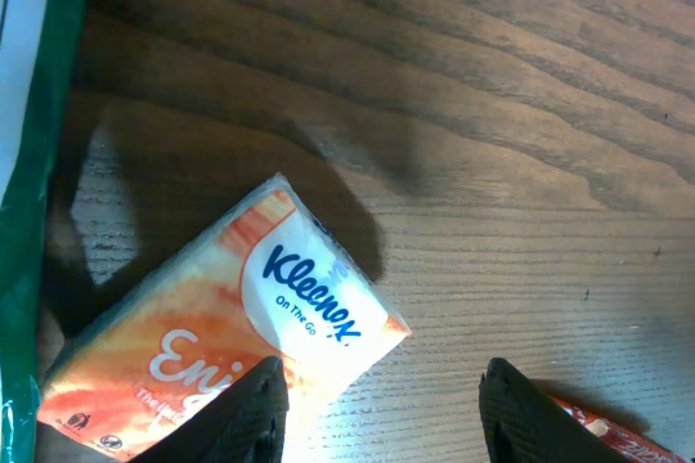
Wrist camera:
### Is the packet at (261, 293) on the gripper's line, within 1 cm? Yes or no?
No

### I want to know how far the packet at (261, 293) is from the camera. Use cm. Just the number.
9.1

